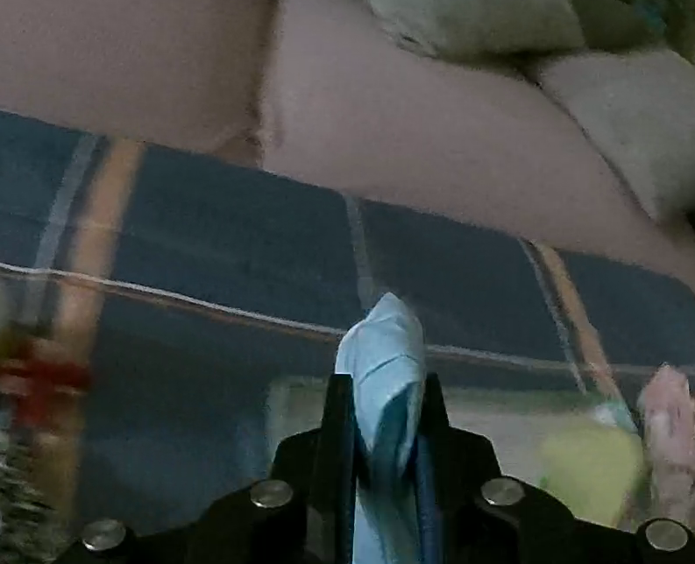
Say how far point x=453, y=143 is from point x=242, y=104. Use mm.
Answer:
253 mm.
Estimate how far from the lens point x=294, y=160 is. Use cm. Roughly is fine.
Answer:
52 cm.
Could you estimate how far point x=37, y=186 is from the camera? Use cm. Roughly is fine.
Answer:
35 cm.
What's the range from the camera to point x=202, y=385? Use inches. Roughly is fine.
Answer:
12 in.
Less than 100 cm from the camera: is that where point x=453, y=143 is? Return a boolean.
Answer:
True
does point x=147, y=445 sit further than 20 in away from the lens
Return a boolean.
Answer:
False
